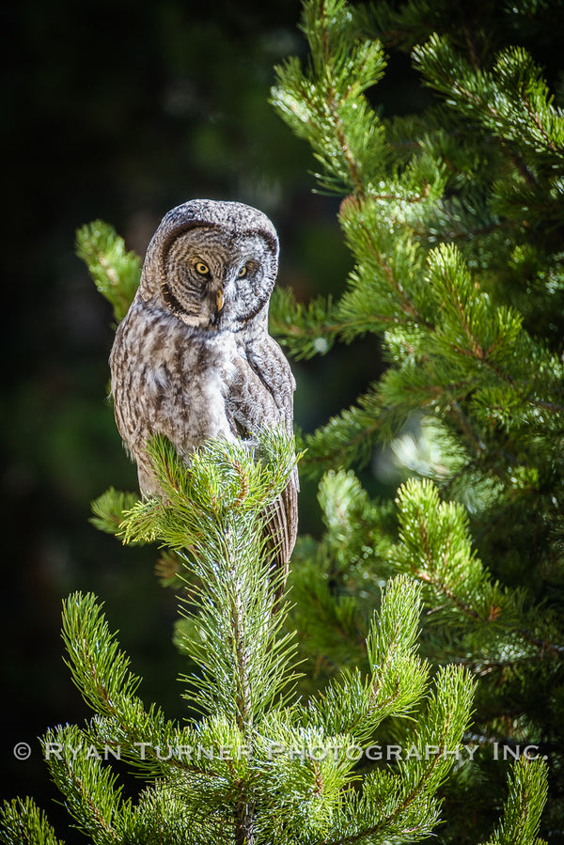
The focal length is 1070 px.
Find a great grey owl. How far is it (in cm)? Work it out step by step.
Position in the image: (206, 346)
Edge pixels: (197, 199), (276, 566)
Span in the image = sqrt((276 - 197)^2 + (566 - 199)^2) = 375 px
True span ≈ 58.0 cm
Depth = focal length * true span / span in the image = 1070 * 58.0 / 375 = 165.5 cm
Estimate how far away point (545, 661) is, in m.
1.64
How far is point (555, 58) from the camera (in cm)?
194.1
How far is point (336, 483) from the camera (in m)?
2.09
